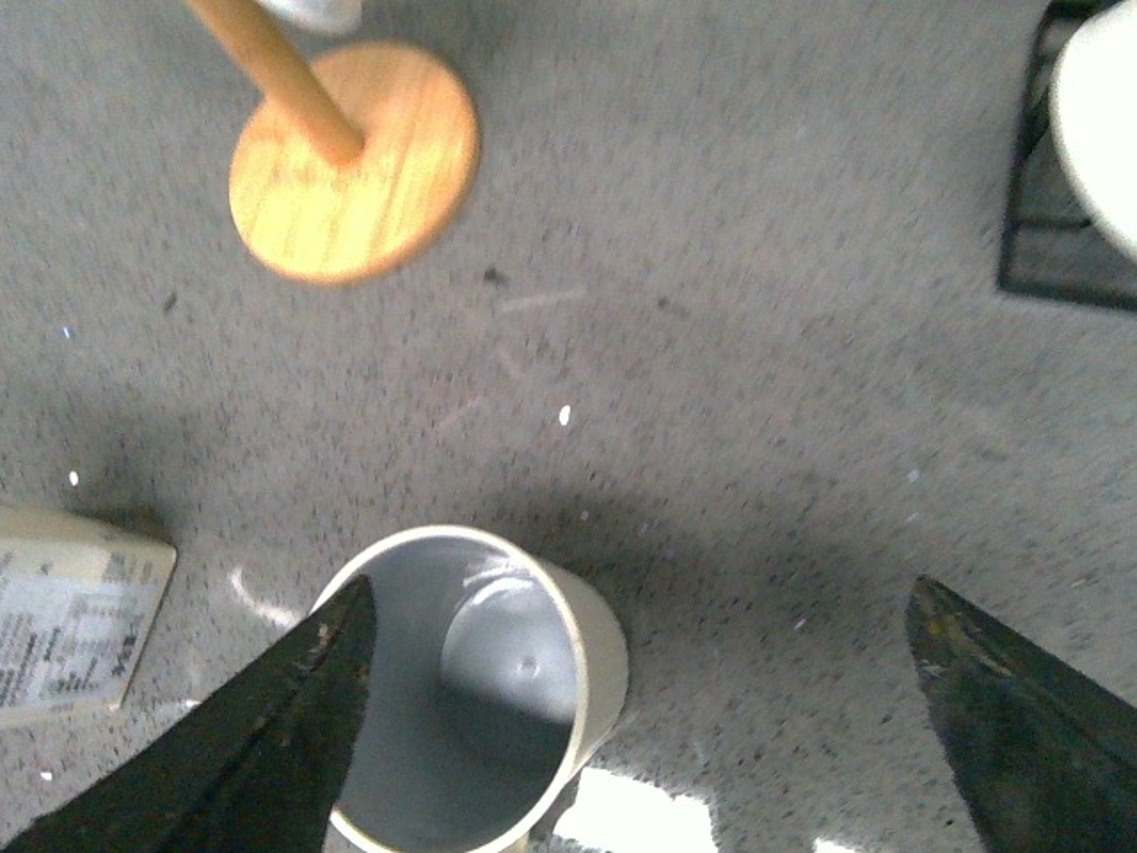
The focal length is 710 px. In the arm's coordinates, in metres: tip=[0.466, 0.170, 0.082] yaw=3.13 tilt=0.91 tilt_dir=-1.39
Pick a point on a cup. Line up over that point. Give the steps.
Cup: pixel (471, 683)
Where the gripper would land: (699, 662)
Gap right in the image: about -0.084 m
Gap up in the image: about -0.008 m
Image right, in the arm's axes = (cos(yaw), sin(yaw)) = (cos(3.13), sin(3.13)) = (-1.000, 0.012)
Image up, in the arm's axes = (-sin(yaw), cos(yaw)) = (-0.012, -1.000)
Move = gap right * image right + gap up * image up = -0.084 * (-1.000, 0.012) + (-0.008) * (-0.012, -1.000) = (0.084, 0.007) m
Target = tip + move = (0.466, 0.170) + (0.084, 0.007) = (0.550, 0.177) m
Distance to move = sqrt(0.084^2 + 0.007^2) = 0.084 m
Lined up already (within 0.02 m)? 0.084 >= 0.02, so no
